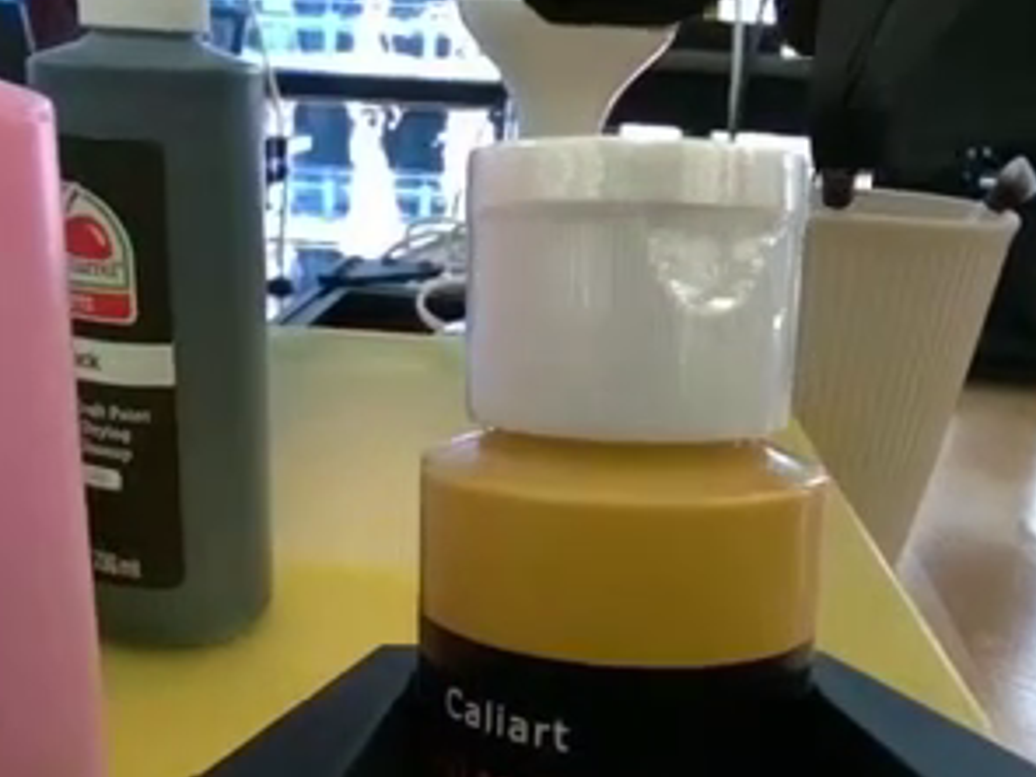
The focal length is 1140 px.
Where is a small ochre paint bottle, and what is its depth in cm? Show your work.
Position in the image: (624, 519)
Opposite edges: (421, 623), (809, 640)
Apparent size = sqrt((809 - 421)**2 + (640 - 623)**2) = 388 px
Physical size ~ 3.0 cm
Distance = focal length * physical size / apparent size = 1140 * 3.0 / 388 = 8.8 cm
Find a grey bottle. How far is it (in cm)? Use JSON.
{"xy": [155, 99], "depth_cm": 22.7}
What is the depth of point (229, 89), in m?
0.234
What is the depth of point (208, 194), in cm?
23.8
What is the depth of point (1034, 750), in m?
0.252
